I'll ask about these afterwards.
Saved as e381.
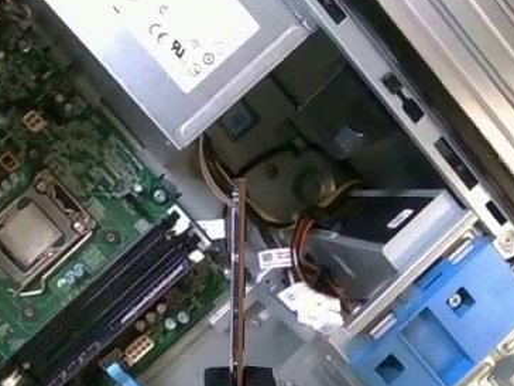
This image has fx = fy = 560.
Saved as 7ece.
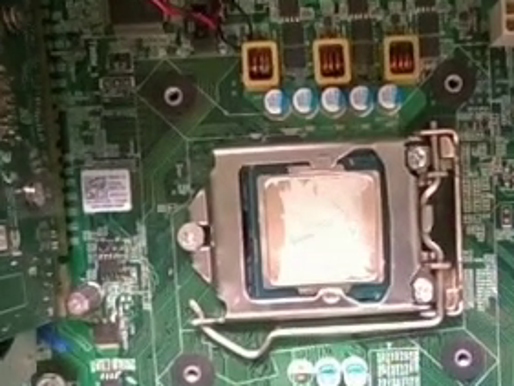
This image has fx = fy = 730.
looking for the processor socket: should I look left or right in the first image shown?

Left

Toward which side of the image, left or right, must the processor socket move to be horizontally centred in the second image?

Left

